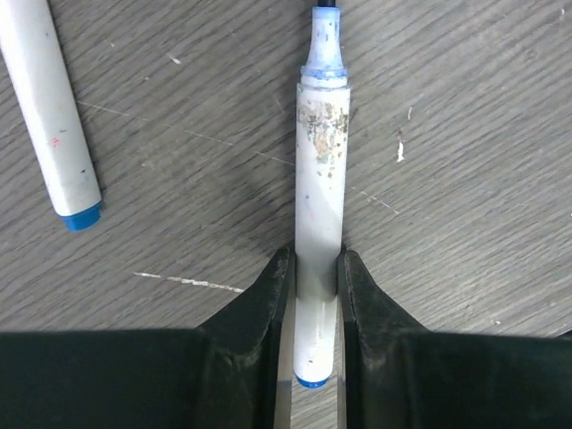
The camera sees the spot at (328,338) at a depth of 15.1 cm.
Checking the spot at (570,170) against the spot at (570,310), the farther from the camera turns out to be the spot at (570,310).
The spot at (330,366) sits deeper in the scene than the spot at (427,29), by 4.3 cm.
